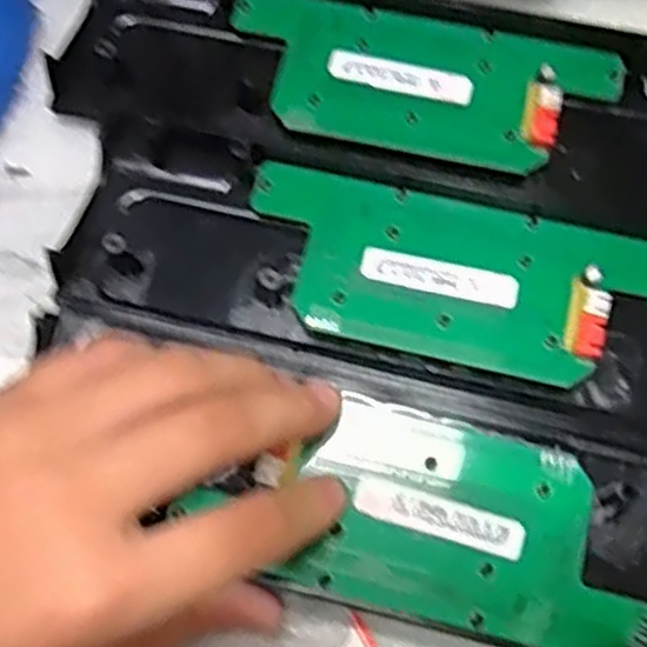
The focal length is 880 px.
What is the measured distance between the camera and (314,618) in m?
0.256

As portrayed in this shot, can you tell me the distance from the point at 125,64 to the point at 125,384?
0.126 meters

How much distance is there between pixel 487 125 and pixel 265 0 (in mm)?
91

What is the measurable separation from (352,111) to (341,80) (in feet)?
0.040

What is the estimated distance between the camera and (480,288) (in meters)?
0.278

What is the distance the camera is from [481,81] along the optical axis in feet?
0.999

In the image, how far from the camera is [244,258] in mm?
294

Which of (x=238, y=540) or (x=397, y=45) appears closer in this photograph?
(x=238, y=540)

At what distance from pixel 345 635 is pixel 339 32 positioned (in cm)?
20.0

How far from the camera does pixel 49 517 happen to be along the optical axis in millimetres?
197

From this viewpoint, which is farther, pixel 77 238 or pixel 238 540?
pixel 77 238

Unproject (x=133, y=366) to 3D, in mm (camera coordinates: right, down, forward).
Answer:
(-50, 11, 231)

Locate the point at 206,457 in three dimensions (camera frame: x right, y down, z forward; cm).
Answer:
(-2.9, 3.3, 21.6)

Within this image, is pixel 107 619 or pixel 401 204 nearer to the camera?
pixel 107 619

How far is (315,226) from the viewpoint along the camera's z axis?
0.941 feet

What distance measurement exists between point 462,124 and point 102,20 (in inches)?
5.36

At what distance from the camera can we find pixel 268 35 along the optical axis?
0.312m

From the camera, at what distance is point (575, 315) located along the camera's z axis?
0.894 feet

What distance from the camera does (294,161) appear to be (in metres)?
0.294

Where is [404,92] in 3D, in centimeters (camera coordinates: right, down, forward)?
(2.8, -8.1, 30.4)

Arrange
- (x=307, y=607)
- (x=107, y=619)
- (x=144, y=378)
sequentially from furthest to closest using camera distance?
(x=307, y=607) → (x=144, y=378) → (x=107, y=619)

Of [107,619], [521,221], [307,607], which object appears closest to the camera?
[107,619]

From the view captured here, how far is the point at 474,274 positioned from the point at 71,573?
0.498ft
